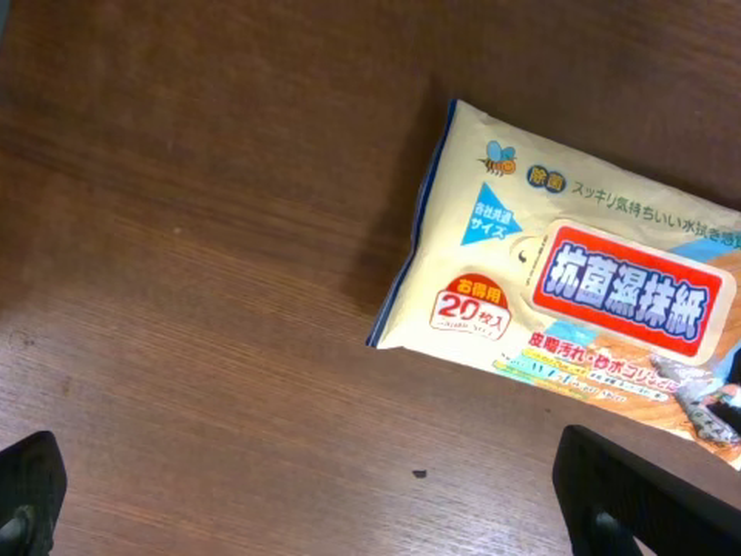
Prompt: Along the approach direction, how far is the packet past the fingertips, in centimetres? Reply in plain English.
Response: Still 15.6 centimetres.

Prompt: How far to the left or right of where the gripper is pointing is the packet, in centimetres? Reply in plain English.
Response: Looks like 14.4 centimetres to the right.

